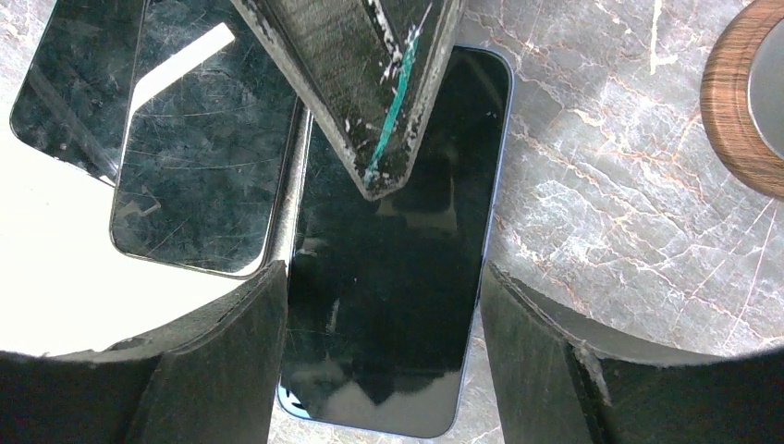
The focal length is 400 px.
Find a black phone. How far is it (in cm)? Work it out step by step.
Pixel: (69, 110)
Edges: (26, 76), (129, 92)
Apparent span = √((129 - 26)² + (92 - 76)²) = 104 px
Actual span ≈ 4.6 cm
Distance = focal length × actual span / apparent span = 400 × 4.6 / 104 = 17.7 cm
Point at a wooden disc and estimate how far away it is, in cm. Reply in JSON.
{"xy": [753, 162], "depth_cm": 16.5}
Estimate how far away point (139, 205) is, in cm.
17.5
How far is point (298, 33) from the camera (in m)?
0.087
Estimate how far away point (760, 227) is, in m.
0.173
